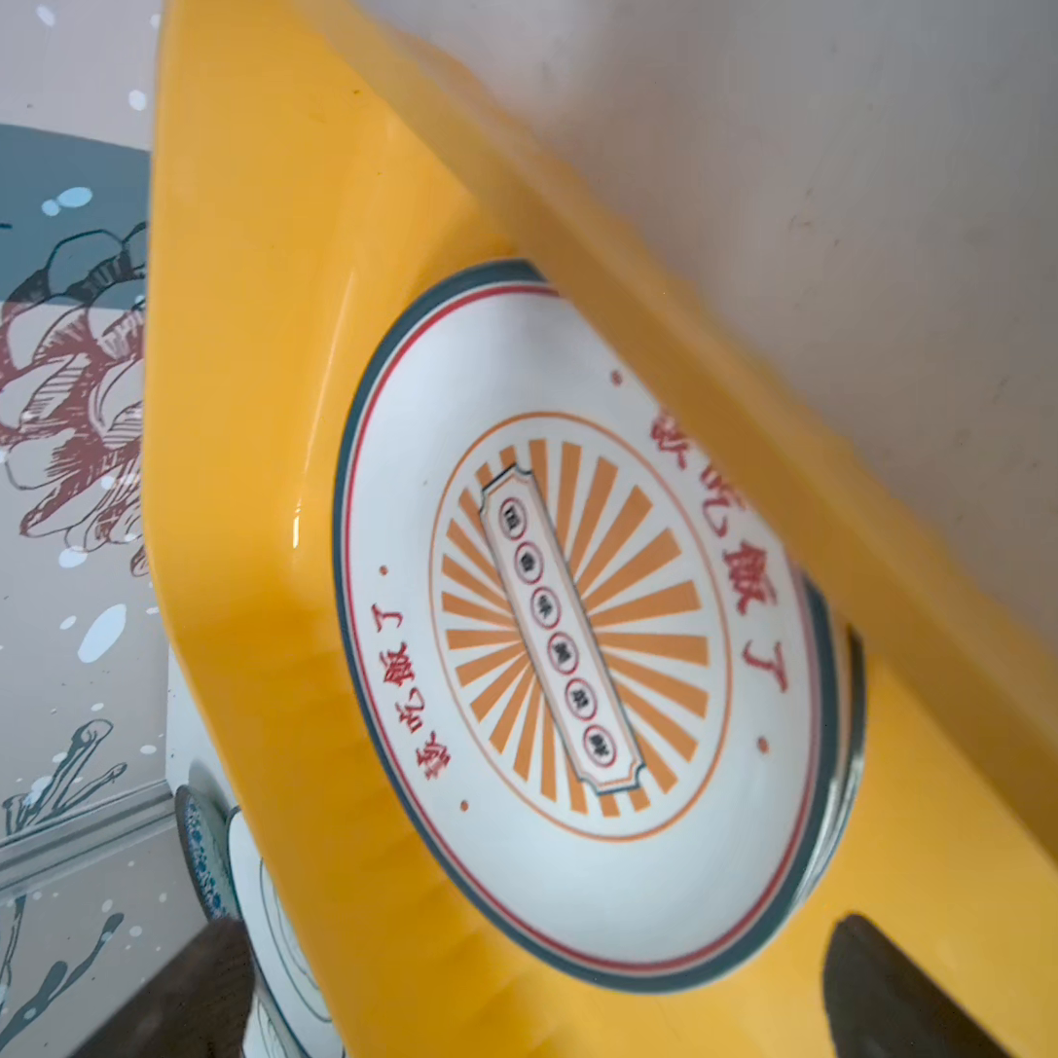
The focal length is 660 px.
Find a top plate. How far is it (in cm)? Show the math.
Position in the image: (603, 659)
Edges: (356, 398), (787, 914)
Size in the image = sqrt((787 - 356)**2 + (914 - 398)**2) = 672 px
True size ~ 17.6 cm
Distance = focal length * true size / size in the image = 660 * 17.6 / 672 = 17.3 cm
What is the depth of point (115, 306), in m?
0.40
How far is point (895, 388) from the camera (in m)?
0.13
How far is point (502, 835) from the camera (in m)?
0.21
